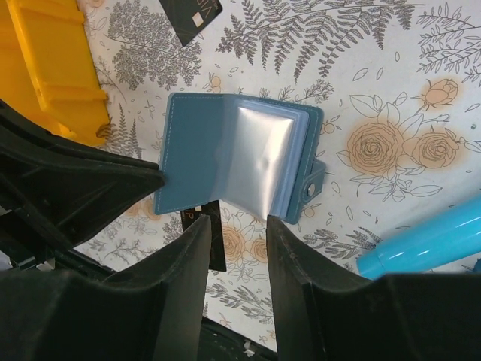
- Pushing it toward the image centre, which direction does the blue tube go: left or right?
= left
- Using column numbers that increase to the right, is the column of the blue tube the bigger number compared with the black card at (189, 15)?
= yes
